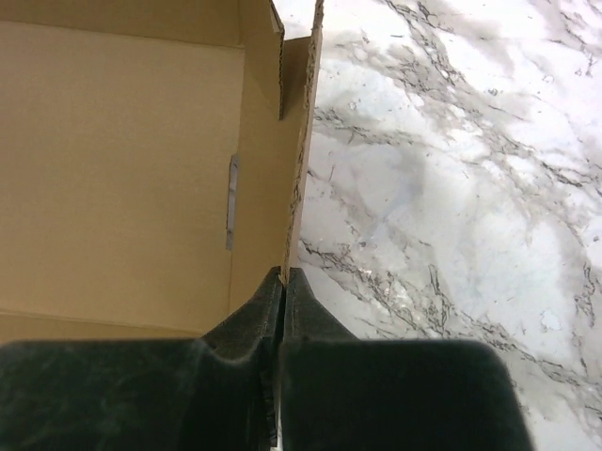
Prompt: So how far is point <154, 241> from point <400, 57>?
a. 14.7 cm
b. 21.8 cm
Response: b. 21.8 cm

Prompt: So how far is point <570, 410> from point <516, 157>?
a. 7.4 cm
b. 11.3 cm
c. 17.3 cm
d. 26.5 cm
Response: c. 17.3 cm

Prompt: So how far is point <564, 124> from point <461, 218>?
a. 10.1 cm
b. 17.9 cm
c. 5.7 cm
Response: a. 10.1 cm

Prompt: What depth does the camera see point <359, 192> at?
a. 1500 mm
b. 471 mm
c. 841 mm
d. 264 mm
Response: d. 264 mm

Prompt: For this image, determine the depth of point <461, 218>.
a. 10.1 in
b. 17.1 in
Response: a. 10.1 in

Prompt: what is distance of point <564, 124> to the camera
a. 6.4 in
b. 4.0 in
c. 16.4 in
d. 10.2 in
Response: d. 10.2 in

